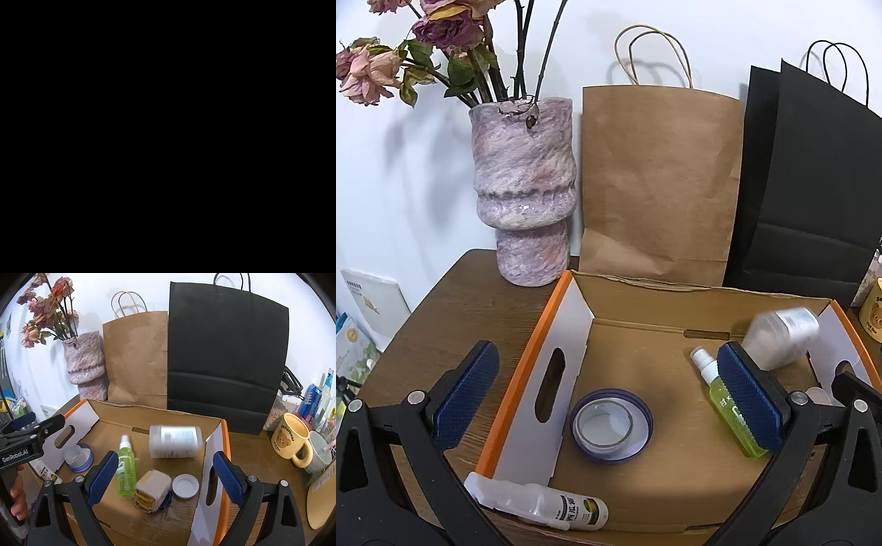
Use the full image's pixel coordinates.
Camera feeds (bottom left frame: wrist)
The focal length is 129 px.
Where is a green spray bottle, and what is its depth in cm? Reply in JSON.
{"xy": [126, 472], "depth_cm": 17.3}
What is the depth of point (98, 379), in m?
0.355
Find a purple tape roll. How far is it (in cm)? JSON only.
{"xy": [90, 458], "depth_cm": 21.0}
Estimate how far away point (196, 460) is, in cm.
22.6
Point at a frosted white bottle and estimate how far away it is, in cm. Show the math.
Pixel: (175, 441)
Endpoints: (148, 441), (202, 441)
Apparent size = 202 - 148 = 54 px
Real size ≈ 8.9 cm
Depth = focal length × real size / apparent size = 129 × 8.9 / 54 = 21.3 cm
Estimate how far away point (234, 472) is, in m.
0.073
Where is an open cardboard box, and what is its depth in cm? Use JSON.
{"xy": [212, 441], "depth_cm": 22.5}
